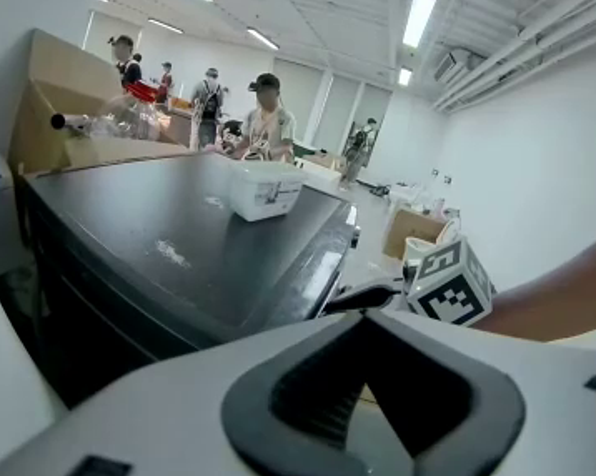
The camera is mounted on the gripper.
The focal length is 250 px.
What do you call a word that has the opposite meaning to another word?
An antonym
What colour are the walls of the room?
The walls are white.
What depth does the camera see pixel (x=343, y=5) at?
7.6ft
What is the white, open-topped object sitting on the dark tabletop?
It is a plastic container.
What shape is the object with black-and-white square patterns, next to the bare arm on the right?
A cube
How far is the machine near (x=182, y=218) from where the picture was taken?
1.3ft
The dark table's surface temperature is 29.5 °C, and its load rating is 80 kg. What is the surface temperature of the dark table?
29.5 °C
